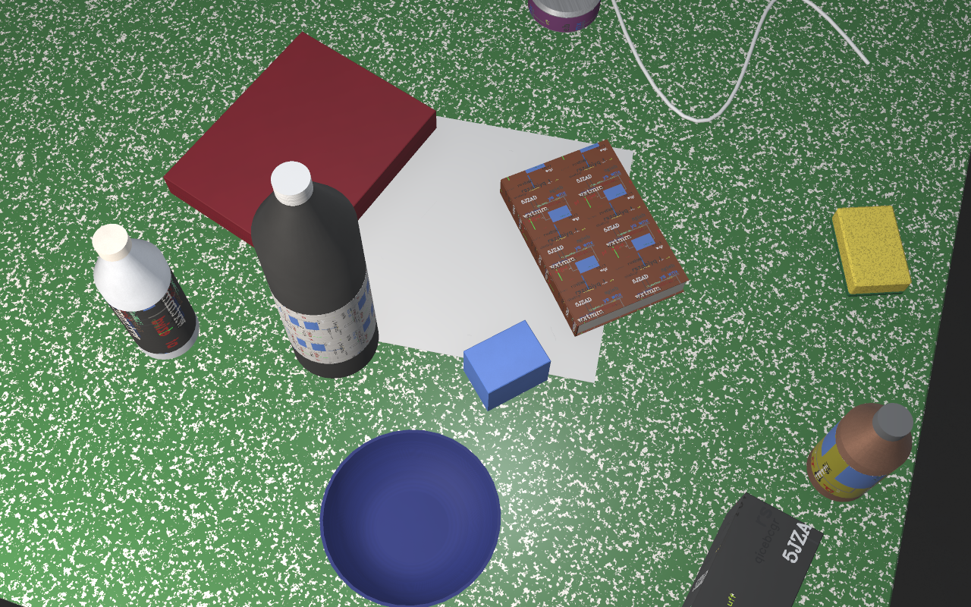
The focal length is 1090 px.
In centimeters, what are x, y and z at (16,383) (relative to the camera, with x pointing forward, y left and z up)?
(108.0, 46.6, -7.9)

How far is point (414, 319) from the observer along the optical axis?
111.6 centimetres

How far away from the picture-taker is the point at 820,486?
40.83 inches

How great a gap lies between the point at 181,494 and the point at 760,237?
0.648 meters

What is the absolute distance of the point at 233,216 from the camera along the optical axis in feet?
3.685

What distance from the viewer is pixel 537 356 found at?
104.4cm

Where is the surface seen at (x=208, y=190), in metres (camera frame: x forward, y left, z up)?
(1.136, 0.289, 0.118)

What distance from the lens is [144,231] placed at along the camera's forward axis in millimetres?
1154

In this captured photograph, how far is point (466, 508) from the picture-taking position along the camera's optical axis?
1024 mm

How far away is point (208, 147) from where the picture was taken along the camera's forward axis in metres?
1.158

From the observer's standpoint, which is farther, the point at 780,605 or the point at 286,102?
the point at 286,102

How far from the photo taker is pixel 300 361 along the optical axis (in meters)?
1.086

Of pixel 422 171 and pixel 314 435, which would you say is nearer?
pixel 314 435

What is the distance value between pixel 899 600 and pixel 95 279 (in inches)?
52.03

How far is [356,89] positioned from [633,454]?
0.494 m

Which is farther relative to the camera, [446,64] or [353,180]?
[446,64]

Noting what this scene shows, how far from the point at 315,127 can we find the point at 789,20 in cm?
57.2

